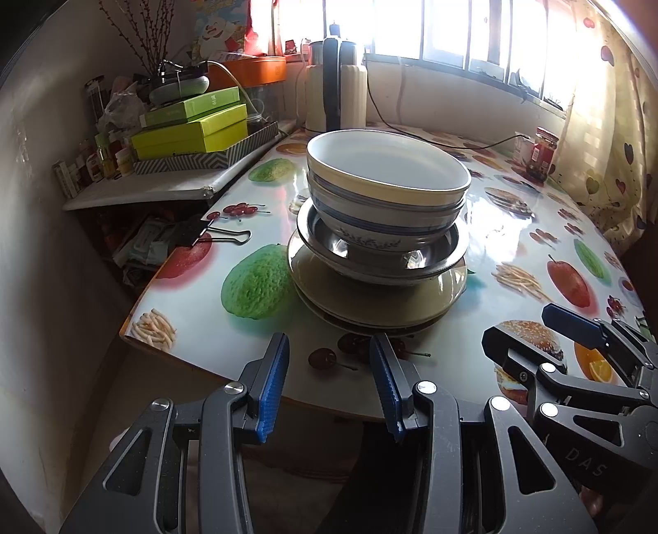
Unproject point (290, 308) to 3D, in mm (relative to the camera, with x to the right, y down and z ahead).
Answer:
(-30, 27, 204)

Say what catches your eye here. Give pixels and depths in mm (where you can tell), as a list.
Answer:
- plates (378,296): 168 mm
- bowls (387,185): 115 mm
- steel bowl (378,263)

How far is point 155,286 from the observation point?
0.720ft

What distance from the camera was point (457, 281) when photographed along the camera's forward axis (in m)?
0.178

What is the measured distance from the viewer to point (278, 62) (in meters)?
0.489

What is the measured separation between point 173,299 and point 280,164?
0.295 metres

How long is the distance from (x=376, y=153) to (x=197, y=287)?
0.657ft

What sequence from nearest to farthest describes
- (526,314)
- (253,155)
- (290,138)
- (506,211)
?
(526,314)
(506,211)
(253,155)
(290,138)

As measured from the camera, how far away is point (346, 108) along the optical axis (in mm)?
451

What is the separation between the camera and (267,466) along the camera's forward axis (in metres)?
0.379

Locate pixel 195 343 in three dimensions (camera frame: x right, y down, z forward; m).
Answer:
(-0.106, 0.055, 0.179)

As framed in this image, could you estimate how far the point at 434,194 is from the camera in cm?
11.6

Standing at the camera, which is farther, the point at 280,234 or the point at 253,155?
the point at 253,155

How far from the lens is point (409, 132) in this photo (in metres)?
0.585

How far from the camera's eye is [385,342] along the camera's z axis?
107mm

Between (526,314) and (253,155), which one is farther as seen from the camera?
(253,155)

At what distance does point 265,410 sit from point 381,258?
4.65 inches

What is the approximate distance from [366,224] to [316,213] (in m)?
0.071
